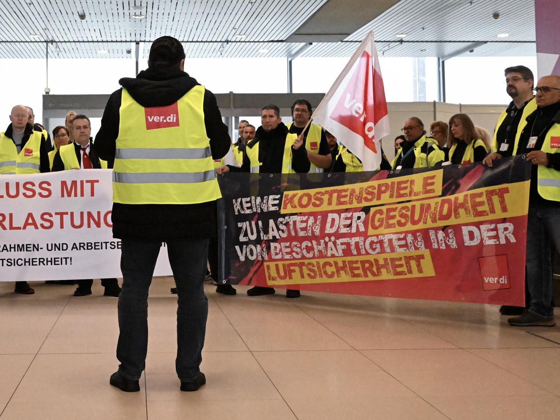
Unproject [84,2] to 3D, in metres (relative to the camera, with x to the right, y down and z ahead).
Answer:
(-3.32, -3.53, 10.94)

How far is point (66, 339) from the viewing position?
3788 millimetres

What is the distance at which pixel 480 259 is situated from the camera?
14.1 feet

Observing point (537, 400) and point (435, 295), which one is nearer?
point (537, 400)

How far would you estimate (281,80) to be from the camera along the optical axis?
15675mm

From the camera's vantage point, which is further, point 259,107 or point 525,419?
point 259,107

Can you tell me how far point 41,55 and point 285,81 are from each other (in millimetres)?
5687

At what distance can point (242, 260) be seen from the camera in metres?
5.31

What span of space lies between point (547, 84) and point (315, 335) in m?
2.21

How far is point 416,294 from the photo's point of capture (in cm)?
451

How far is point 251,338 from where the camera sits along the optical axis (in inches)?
151

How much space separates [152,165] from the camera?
9.04ft

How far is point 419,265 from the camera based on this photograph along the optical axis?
451cm

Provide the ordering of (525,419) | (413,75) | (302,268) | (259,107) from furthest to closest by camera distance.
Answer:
(413,75), (259,107), (302,268), (525,419)

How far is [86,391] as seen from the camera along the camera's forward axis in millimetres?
2779

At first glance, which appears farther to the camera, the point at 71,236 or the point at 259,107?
the point at 259,107

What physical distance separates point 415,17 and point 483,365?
419 inches

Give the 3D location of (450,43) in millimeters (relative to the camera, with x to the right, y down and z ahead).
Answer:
(3965, -3867, 15077)

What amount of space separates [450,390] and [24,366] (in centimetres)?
203

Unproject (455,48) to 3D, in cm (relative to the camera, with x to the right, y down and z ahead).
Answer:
(424, -389, 1565)

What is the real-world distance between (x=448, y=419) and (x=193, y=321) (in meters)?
1.13

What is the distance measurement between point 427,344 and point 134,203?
6.25ft

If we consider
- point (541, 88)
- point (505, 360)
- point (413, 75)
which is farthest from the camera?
point (413, 75)
